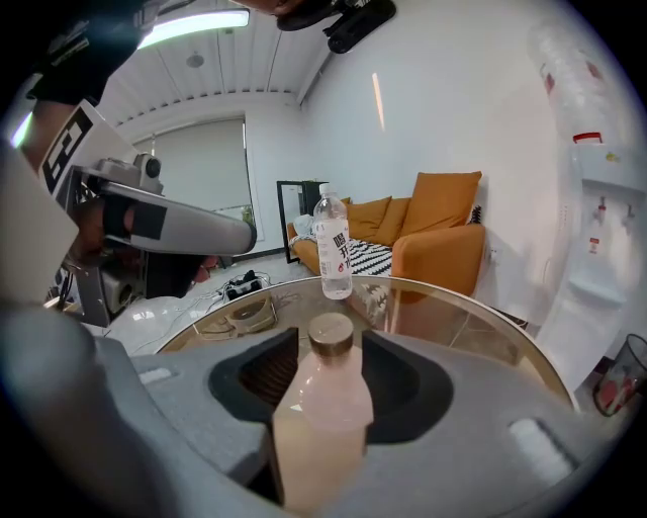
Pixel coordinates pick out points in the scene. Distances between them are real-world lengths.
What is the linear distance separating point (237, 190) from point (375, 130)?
2.397m

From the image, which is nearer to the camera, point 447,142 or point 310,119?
point 447,142

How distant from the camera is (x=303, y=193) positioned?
195.7 cm

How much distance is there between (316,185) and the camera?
79.42 inches

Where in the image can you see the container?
(321,405)

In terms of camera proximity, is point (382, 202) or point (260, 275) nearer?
point (382, 202)

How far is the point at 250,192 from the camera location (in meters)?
2.435

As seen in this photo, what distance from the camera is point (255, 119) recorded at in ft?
6.637

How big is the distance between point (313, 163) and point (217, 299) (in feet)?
7.923

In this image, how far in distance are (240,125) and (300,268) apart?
2.823 m

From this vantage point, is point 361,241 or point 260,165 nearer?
point 361,241

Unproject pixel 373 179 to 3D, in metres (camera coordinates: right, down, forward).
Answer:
(0.429, -0.660, 1.286)

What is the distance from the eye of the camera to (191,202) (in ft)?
6.872

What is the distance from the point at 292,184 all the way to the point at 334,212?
1844 mm

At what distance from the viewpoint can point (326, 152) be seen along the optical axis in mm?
1931

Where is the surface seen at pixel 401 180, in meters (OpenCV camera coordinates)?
(0.568, -0.536, 1.020)

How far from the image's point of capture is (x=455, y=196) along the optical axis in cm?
58.5

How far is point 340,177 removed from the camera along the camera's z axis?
1.771m
